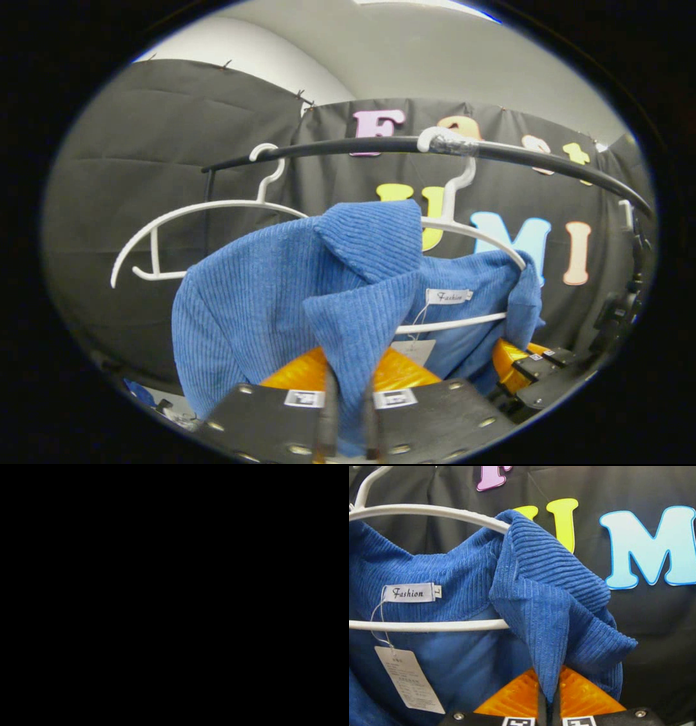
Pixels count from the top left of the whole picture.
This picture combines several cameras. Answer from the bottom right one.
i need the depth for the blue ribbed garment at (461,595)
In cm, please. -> Estimated at 14.1 cm.
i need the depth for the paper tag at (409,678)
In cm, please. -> Estimated at 14.4 cm.
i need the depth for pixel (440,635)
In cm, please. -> Estimated at 13.8 cm.
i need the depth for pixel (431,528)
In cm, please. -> Estimated at 99.3 cm.
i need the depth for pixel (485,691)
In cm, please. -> Estimated at 14.6 cm.
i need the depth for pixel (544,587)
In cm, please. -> Estimated at 11.1 cm.
